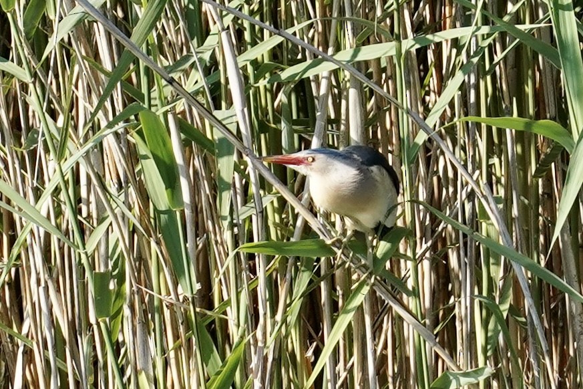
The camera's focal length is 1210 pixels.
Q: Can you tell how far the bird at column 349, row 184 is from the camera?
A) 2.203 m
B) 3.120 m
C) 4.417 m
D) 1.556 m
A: D)
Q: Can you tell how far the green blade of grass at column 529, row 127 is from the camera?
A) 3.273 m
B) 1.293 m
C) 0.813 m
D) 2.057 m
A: B)
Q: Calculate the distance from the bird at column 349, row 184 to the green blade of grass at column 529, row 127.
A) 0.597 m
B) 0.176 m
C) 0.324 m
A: C)
